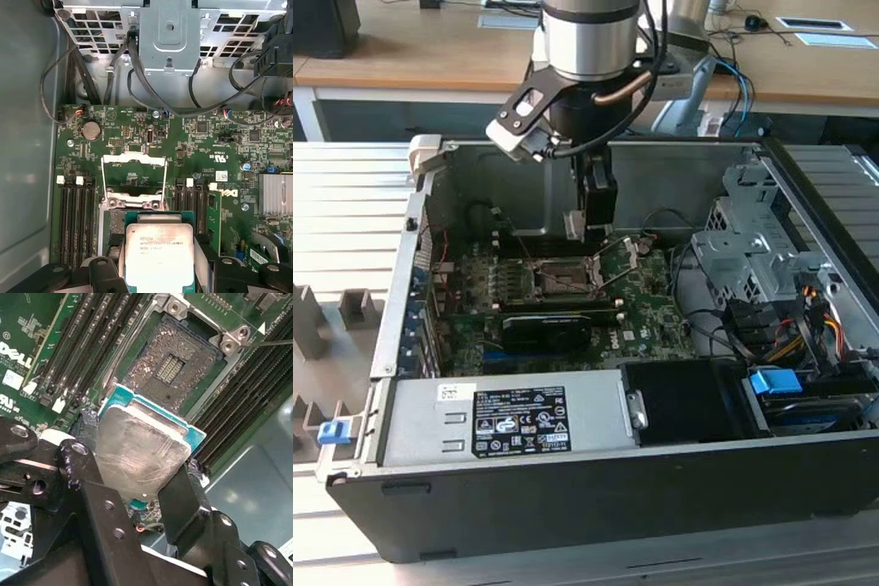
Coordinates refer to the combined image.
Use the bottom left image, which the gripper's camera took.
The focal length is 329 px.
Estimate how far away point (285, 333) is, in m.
0.223
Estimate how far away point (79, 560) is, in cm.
7.4
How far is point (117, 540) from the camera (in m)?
0.075
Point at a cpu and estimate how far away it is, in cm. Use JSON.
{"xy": [140, 445], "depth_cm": 14.1}
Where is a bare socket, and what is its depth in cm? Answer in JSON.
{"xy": [173, 357], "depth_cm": 23.1}
